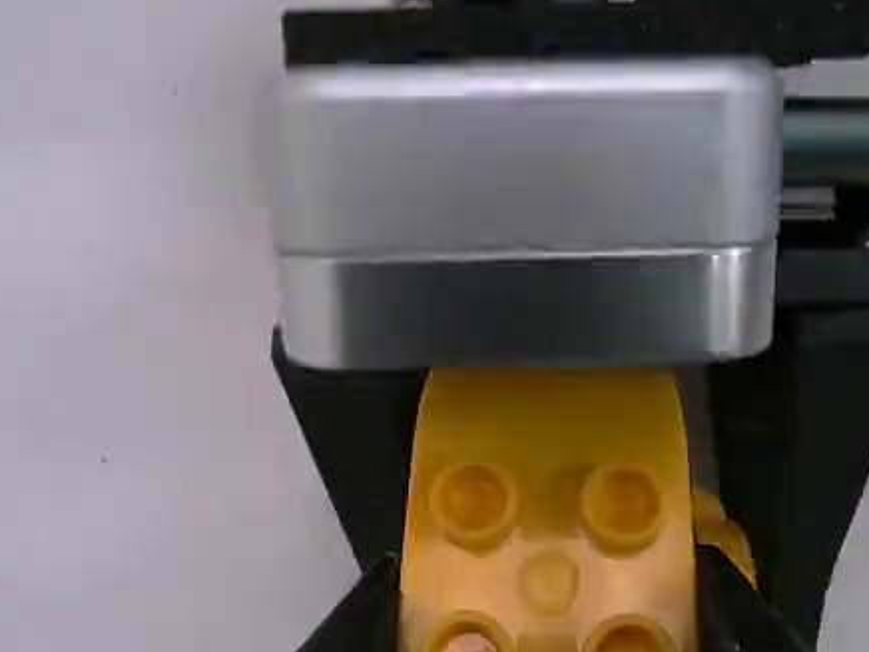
Would you say the yellow block seen at 549,583 is less than 20 mm from the gripper's fingertips? True or false? true
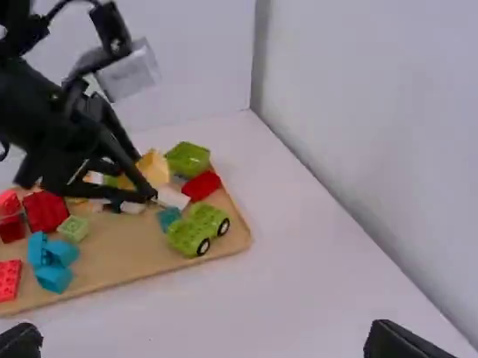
Would you say the wooden tray seen at 124,273 is less than 900 mm from the gripper's fingertips? True or false? true
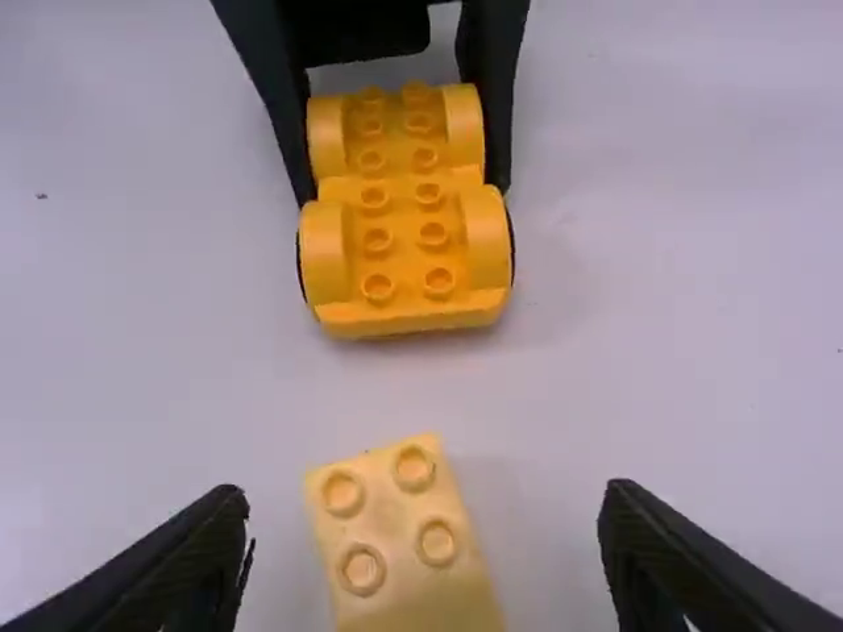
Would you say the pale brick is less than 27 mm from the gripper's fingertips? True or false? true
